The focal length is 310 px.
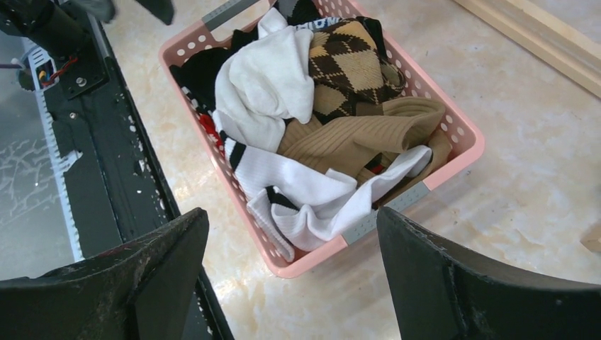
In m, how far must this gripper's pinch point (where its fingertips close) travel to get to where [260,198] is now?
0.13

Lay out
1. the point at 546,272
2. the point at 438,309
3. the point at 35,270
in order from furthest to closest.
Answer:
the point at 35,270 → the point at 546,272 → the point at 438,309

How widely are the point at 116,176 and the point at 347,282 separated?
323 millimetres

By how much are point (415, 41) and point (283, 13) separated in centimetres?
16.9

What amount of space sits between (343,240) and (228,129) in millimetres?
139

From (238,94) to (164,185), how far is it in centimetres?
17.4

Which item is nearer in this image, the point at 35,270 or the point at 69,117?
the point at 35,270

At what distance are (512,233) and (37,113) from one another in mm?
645

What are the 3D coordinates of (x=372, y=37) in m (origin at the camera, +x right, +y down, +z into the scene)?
(0.069, -0.130, 0.293)

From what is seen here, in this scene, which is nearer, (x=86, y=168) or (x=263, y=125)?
(x=263, y=125)

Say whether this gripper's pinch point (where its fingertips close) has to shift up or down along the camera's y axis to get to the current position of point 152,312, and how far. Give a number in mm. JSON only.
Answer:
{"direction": "down", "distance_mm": 21}

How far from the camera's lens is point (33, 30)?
0.42 metres

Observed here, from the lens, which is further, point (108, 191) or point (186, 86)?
point (108, 191)

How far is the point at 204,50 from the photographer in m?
0.37

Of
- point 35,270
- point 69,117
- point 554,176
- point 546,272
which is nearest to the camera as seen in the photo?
point 546,272

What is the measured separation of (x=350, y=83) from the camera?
275 millimetres

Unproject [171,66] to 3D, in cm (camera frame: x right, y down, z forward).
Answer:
(-13.9, -11.3, 32.7)

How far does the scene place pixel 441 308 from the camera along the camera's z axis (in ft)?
0.27

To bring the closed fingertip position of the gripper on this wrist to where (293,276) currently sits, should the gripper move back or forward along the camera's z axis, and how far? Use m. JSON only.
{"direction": "forward", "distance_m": 0.096}

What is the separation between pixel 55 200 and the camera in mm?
403

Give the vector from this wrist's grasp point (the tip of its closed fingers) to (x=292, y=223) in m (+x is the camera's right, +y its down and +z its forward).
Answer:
(-0.004, 0.027, 0.135)

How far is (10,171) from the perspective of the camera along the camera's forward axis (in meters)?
0.43

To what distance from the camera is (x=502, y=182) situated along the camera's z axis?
31.6 centimetres

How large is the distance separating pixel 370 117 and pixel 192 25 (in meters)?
0.23

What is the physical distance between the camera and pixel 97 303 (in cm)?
6.6

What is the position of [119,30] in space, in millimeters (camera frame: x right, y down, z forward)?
(-292, -228, 488)

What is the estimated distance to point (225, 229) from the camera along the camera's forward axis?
1.167 ft
